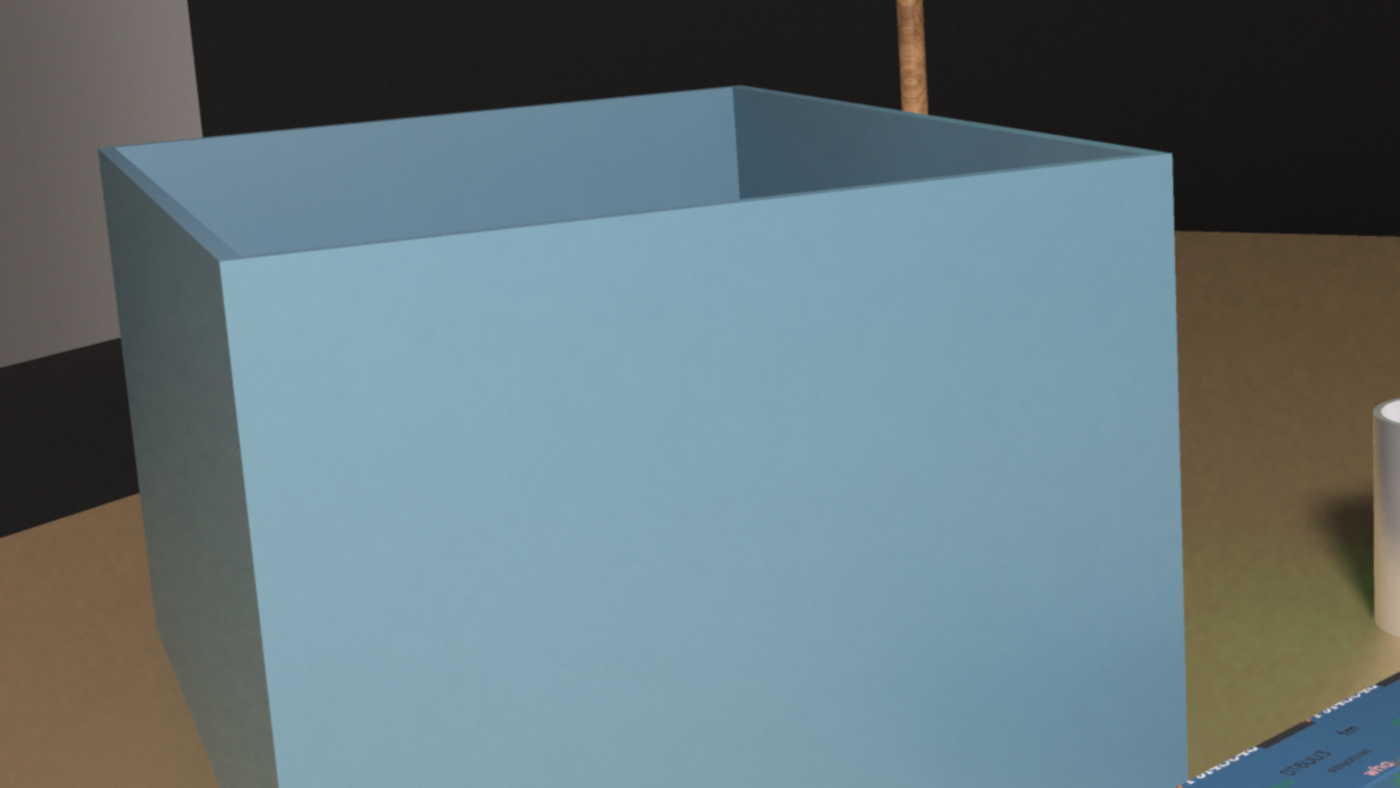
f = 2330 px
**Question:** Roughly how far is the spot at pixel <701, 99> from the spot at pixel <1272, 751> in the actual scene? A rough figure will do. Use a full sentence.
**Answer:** Measured in 3D, the distance from the spot at pixel <701, 99> to the spot at pixel <1272, 751> is 48 centimetres.

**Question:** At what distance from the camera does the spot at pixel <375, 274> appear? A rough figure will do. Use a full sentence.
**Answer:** The spot at pixel <375, 274> has a depth from the camera of 66 centimetres.

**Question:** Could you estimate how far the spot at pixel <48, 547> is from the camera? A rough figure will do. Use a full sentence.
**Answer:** The distance between the lens and the spot at pixel <48, 547> is 122 centimetres.

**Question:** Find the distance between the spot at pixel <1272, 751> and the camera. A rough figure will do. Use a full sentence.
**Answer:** The scene depth at the spot at pixel <1272, 751> is 72 centimetres.

